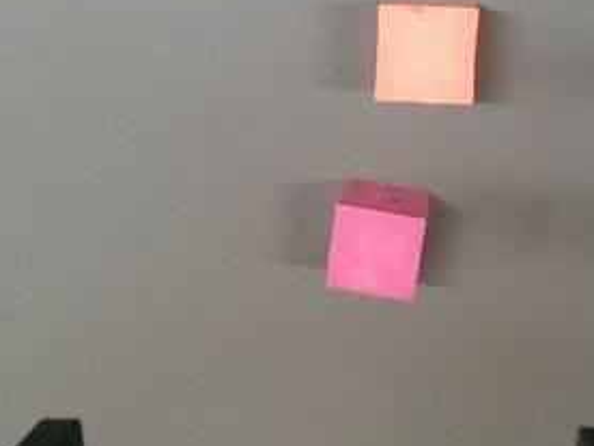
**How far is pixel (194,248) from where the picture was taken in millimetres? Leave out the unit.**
637

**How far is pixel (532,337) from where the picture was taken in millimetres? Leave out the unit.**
610

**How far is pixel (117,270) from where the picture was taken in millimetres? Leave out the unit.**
654

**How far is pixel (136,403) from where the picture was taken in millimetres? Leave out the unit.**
691

